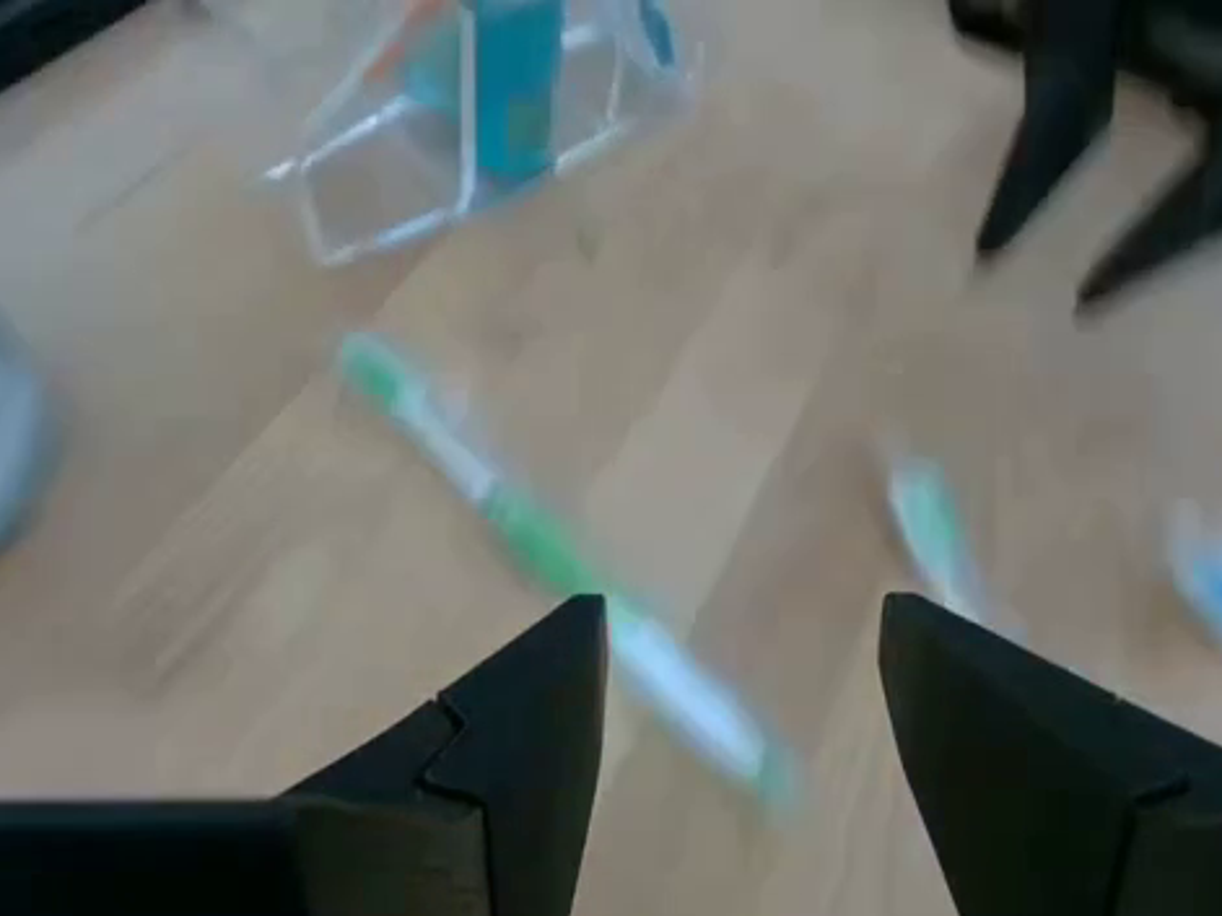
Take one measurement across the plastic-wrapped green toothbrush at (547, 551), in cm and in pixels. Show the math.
Physical size ~ 18.9 cm
Endpoints: (345, 343), (791, 803)
Size in pixels = sqrt((791 - 345)**2 + (803 - 343)**2) = 641 px
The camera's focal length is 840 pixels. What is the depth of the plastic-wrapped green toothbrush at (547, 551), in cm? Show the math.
Depth = focal length * physical size / size in pixels = 840 * 18.9 / 641 = 24.8 cm
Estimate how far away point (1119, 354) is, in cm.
33.0
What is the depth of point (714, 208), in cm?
32.7
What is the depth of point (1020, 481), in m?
0.293
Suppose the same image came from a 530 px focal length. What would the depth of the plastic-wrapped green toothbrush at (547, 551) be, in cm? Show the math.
Depth = focal length * physical size / size in pixels = 530 * 18.9 / 641 = 15.6 cm
